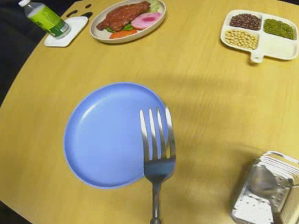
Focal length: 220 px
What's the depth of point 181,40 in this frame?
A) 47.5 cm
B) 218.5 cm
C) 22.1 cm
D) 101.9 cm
A)
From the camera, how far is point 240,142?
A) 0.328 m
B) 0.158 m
A)
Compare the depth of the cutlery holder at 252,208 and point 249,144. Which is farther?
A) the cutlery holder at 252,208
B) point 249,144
B)
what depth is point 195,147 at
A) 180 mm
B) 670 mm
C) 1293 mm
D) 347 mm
D)
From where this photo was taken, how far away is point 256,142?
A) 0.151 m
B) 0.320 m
B)
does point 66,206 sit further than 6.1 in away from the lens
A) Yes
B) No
A)
